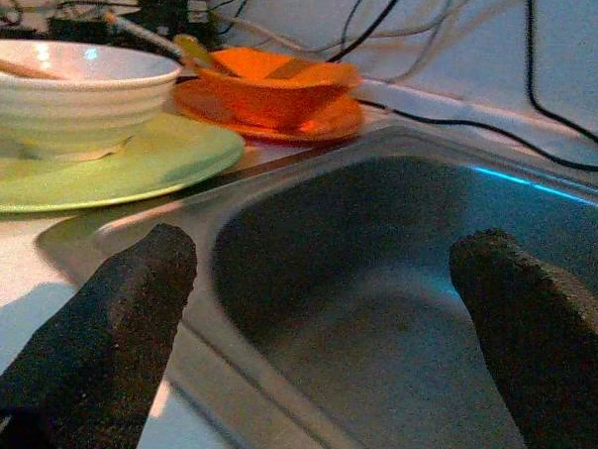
<question>How far away from the viewer does point column 109, row 250 sit? Report lengths in inches. Round it.</question>
<answer>roughly 8 inches</answer>
<question>How far into the scene is point column 455, row 13, counting from the camera? Report lengths in inches. Round it.</question>
<answer>roughly 18 inches</answer>
<question>As seen in the photo, which lies farther from the camera: point column 567, row 378 or the basin located at column 400, row 307?</question>
<answer>the basin located at column 400, row 307</answer>
<question>i need the depth for point column 319, row 73
Report lengths in inches. Round it.</question>
<answer>roughly 19 inches</answer>
<question>Where along the depth axis is point column 160, row 42, counting from the camera? Report lengths in inches. Round it.</question>
<answer>roughly 14 inches</answer>
